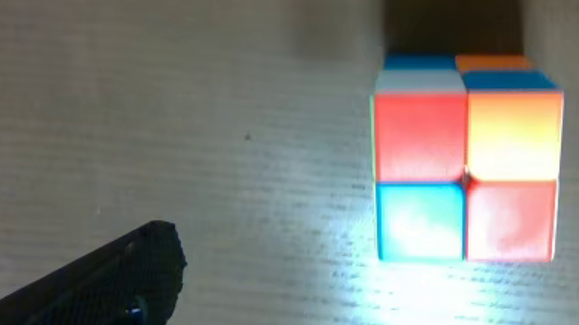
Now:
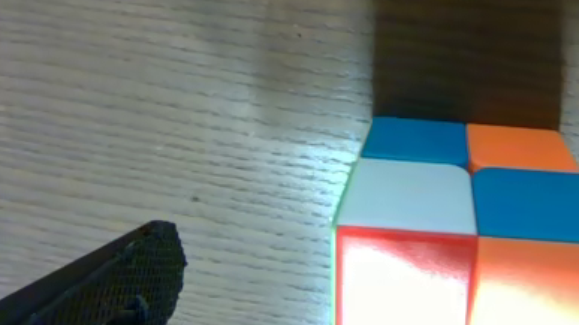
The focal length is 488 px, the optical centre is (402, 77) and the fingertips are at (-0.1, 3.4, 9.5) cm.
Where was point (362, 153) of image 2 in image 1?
[383, 70]
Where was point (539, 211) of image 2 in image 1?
[507, 83]
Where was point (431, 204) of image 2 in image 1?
[434, 81]
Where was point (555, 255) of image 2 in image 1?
[519, 100]
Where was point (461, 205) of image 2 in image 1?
[455, 83]
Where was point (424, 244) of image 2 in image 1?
[432, 103]
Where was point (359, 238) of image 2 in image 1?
[389, 102]
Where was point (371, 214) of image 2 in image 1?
[396, 89]
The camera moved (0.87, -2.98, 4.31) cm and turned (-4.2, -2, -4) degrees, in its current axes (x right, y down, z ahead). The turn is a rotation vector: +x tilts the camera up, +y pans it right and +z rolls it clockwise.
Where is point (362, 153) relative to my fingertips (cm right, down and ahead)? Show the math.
Same point in image 1: (383, 70)
Lens distortion: small
Corrected for the turn = (383, 70) rotated by (4.2, 2, 4) degrees = (402, 33)
Parallax in y = 33 - 153 = -120 px
Pixels from centre = 33 - 77 = -44 px
Depth = (focal length * move down - pixels from centre * move ahead) / parallax = (488 * (-2.98) - (-44) * 4.31) / (-120) = (-1454.24 - (-189.64)) / (-120) = -1264.6 / (-120) = 10.5 cm
Right of the camera = (x - centre x) * depth / focal length = (362 - 402) * 10.5 / 488 = -0.9 cm
Down from the camera = (y - centre y) * depth / focal length = (153 - 77) * 10.5 / 488 = 1.6 cm
From the fingertips = (right, down, depth) - fingertips = (-0.9, 1.6, 10.5) - (-0.1, 3.4, 9.5) = (-0.8, -1.8, 1.0) cm
Between the fingers? no
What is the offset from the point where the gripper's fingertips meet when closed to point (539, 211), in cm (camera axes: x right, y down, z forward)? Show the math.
Same point in image 1: (507, 83)
Lens distortion: small
Corrected for the turn = (507, 83) rotated by (4.2, 2, 4) degrees = (526, 55)
Parallax in y = 55 - 211 = -156 px
Pixels from centre = 55 - 77 = -22 px
Depth = (focal length * move down - pixels from centre * move ahead) / parallax = (488 * (-2.98) - (-22) * 4.31) / (-156) = (-1454.24 - (-94.82)) / (-156) = -1359.42 / (-156) = 8.7 cm
Right of the camera = (x - centre x) * depth / focal length = (539 - 402) * 8.7 / 488 = 2.4 cm
Down from the camera = (y - centre y) * depth / focal length = (211 - 77) * 8.7 / 488 = 2.4 cm
From the fingertips = (right, down, depth) - fingertips = (2.4, 2.4, 8.7) - (-0.1, 3.4, 9.5) = (2.5, -1.0, -0.8) cm
Between the fingers? maybe
